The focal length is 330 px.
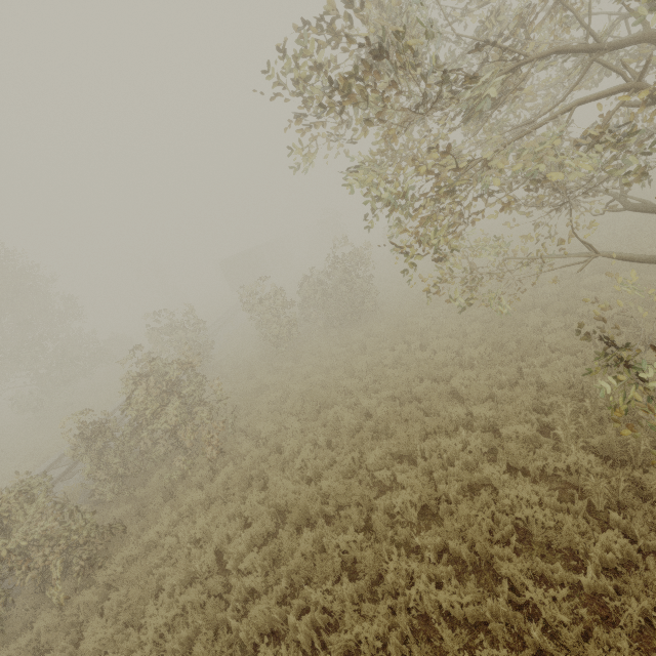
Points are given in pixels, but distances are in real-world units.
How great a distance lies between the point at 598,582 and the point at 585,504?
129 centimetres

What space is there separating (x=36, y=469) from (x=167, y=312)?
8.84 m

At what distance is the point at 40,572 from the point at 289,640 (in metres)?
6.01

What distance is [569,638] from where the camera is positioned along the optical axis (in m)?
3.97

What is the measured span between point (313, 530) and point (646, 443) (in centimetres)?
661

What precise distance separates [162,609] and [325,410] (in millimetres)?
6112

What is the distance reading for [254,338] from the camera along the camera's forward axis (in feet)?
74.9

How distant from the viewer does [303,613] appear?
19.0 feet

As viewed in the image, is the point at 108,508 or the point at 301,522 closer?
the point at 301,522

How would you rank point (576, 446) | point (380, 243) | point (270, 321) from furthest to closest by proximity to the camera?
point (380, 243)
point (270, 321)
point (576, 446)

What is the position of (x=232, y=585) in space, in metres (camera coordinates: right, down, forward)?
(-1.97, 5.31, 6.76)

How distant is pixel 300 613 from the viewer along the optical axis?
5816 mm

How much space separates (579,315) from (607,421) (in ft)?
17.9

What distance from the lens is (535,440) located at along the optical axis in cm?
725

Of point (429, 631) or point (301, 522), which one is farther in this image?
point (301, 522)

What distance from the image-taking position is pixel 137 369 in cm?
2541

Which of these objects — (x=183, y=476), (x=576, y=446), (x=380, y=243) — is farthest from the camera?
(x=380, y=243)

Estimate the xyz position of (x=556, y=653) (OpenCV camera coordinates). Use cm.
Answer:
(292, 417, 420)

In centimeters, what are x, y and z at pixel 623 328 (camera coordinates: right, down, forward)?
(861, 1, 955)

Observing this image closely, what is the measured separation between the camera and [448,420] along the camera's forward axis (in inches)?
320

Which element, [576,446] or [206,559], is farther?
[206,559]

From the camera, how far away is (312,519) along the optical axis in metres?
7.47
